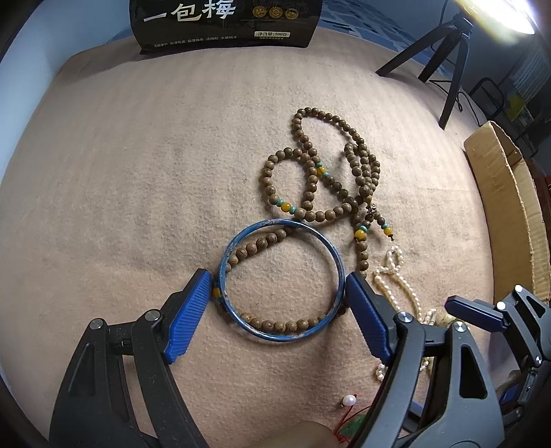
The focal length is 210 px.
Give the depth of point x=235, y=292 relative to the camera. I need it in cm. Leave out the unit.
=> 11.1
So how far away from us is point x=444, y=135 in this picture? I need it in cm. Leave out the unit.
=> 20.0
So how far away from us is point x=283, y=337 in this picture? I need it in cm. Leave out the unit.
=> 10.0
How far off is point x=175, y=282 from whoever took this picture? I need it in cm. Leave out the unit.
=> 10.8
